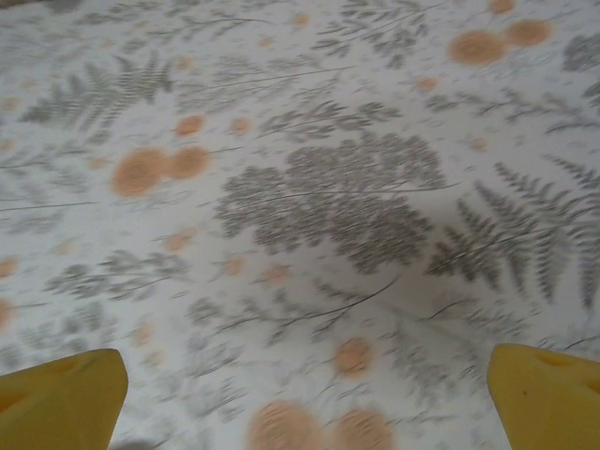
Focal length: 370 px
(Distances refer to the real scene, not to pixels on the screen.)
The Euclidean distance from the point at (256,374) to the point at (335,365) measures 0.04 m.
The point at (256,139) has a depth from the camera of 0.28 m.
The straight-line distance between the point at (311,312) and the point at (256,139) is 0.14 m.
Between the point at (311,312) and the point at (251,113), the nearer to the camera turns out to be the point at (311,312).
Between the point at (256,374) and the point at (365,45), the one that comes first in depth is the point at (256,374).
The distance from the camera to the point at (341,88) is 0.29 m.
